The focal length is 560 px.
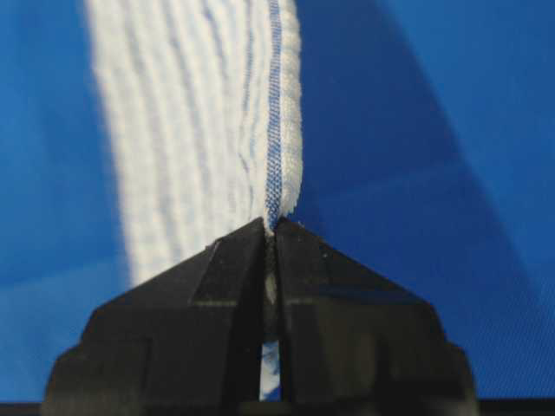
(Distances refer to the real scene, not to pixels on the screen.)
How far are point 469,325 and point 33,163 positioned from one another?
0.777 feet

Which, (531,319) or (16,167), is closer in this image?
(531,319)

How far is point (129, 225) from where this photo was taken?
0.913ft

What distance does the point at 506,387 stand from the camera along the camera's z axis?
0.223 meters

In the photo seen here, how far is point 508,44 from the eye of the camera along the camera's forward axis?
0.287 m

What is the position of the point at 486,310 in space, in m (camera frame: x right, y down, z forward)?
(0.089, 0.040, 0.236)

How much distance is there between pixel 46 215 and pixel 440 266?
0.197 meters

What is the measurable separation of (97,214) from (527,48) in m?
0.233

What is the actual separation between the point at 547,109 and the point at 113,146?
21.7cm

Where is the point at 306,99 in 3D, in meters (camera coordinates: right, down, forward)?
(0.017, -0.061, 0.295)

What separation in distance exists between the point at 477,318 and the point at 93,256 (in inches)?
7.09

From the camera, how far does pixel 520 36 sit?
0.943 ft

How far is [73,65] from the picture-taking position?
322 mm

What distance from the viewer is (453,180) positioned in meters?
0.262

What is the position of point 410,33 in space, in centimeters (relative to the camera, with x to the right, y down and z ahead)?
(7.3, -9.7, 30.0)

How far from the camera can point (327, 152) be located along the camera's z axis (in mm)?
279

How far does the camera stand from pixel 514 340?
23.0cm

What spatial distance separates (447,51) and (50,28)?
9.09 inches

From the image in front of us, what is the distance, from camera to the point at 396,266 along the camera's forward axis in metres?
0.250
